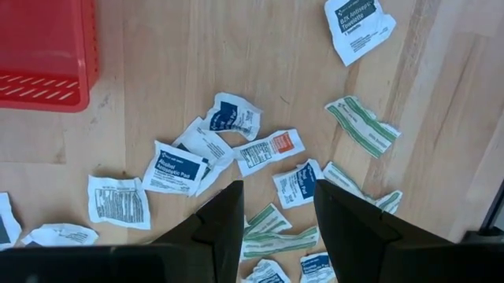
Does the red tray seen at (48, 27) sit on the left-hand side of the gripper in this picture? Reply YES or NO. YES
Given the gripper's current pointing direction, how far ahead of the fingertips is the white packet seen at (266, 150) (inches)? Around 5 inches to go.
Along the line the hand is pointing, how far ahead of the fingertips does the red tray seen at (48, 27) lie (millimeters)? 95 millimeters from the fingertips.
